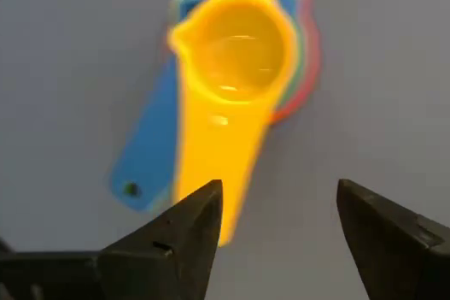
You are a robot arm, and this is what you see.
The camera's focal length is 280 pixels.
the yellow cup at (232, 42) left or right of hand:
left
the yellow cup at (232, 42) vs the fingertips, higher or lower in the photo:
higher
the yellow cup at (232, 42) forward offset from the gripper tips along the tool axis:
6 cm
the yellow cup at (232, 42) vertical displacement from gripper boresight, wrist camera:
up 6 cm
